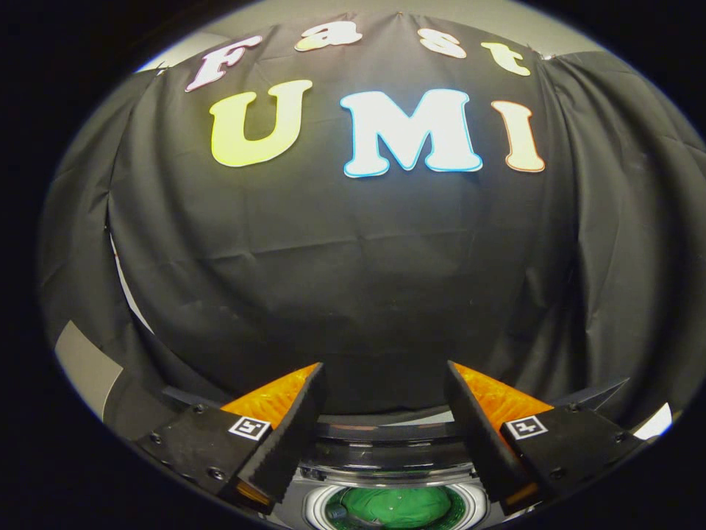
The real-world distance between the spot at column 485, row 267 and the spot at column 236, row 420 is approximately seventy centimetres.
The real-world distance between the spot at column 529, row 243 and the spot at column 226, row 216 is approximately ninety-one centimetres.
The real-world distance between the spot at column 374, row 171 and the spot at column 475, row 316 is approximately fifty-eight centimetres.
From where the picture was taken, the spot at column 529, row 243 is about sixty centimetres away.
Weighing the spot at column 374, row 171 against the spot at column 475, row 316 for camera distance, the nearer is the spot at column 374, row 171.
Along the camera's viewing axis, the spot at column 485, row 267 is sixty-two centimetres out.
